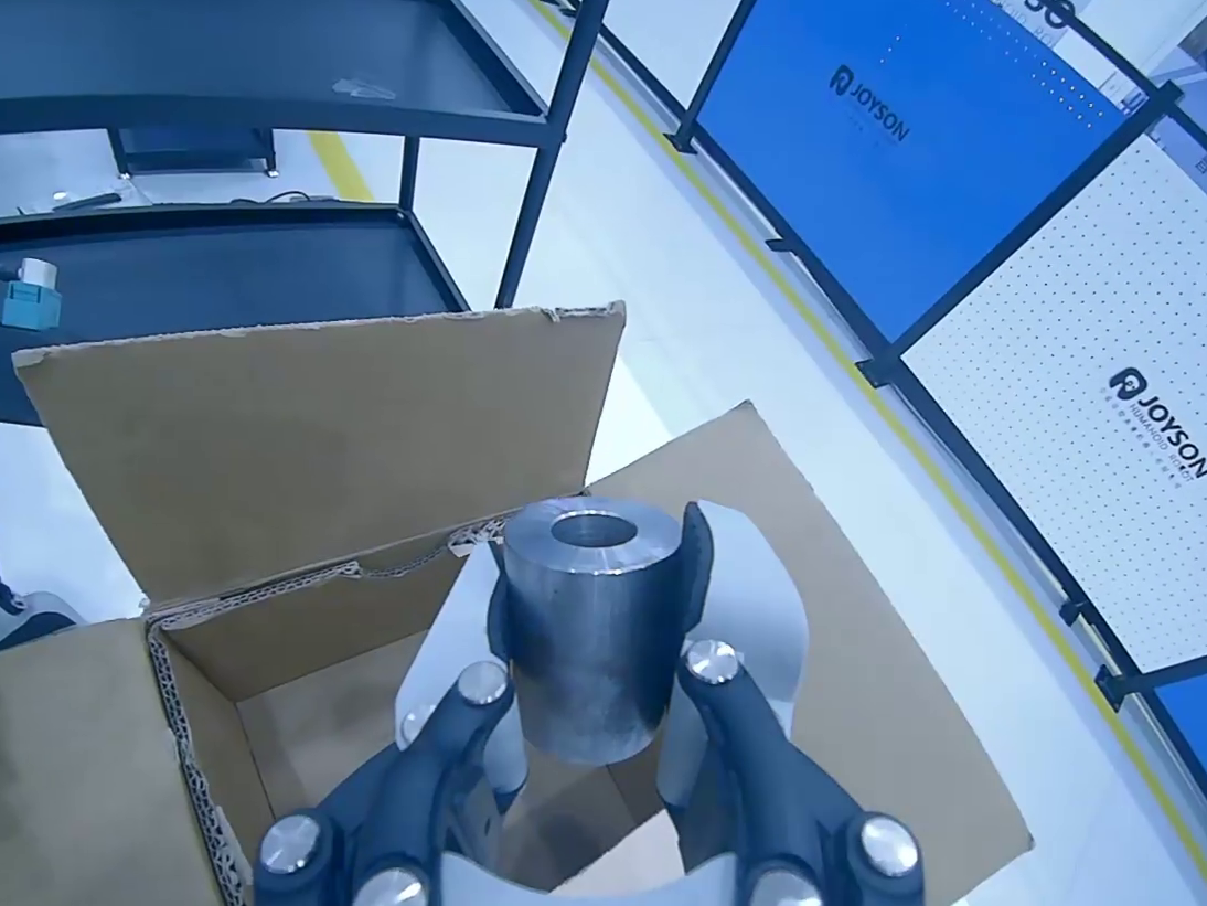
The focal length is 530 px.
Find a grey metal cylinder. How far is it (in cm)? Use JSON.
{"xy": [591, 569], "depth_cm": 9.5}
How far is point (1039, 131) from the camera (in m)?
1.531
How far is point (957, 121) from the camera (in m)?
1.689
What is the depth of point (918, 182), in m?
1.844
